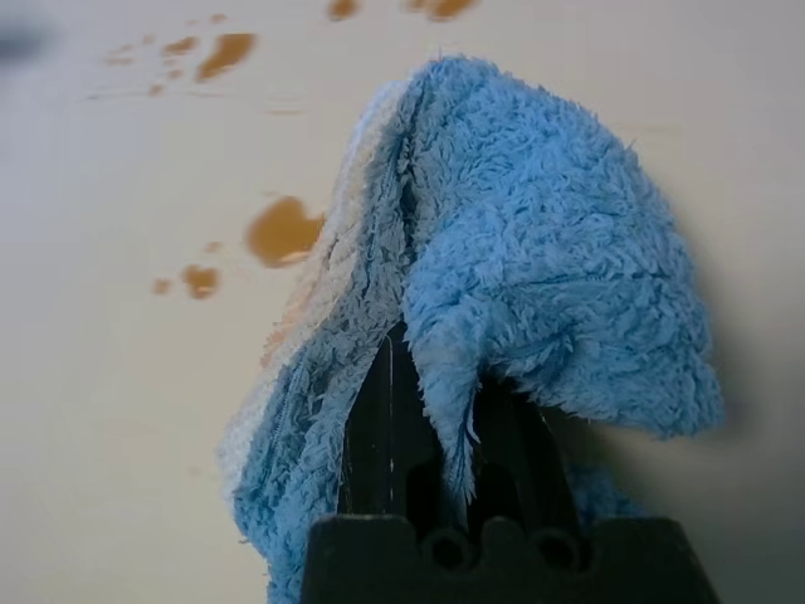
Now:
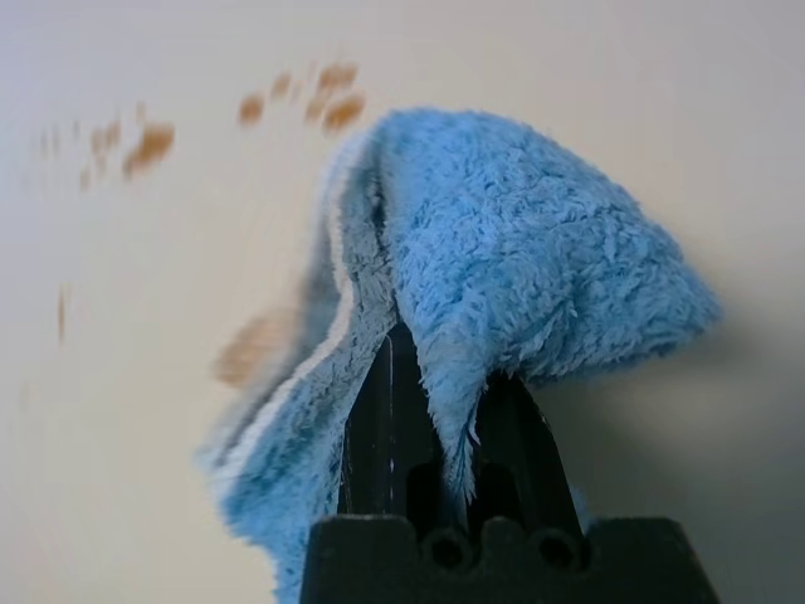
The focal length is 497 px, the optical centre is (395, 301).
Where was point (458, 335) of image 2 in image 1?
moved
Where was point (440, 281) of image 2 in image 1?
moved
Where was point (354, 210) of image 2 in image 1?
moved
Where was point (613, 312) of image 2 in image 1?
moved
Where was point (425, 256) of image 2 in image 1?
moved
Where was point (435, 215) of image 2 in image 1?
moved
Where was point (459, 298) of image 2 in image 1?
moved
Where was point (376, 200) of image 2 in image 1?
moved
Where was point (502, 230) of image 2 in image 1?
moved
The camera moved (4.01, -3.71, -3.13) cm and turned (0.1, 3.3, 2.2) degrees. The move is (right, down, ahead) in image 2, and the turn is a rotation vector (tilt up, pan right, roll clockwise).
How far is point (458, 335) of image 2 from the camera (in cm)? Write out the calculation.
Match in image 1: it moved, so can't triangulate
Depth ≈ 9.0 cm
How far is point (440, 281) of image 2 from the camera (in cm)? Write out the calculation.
Match in image 1: it moved, so can't triangulate
Depth ≈ 9.8 cm
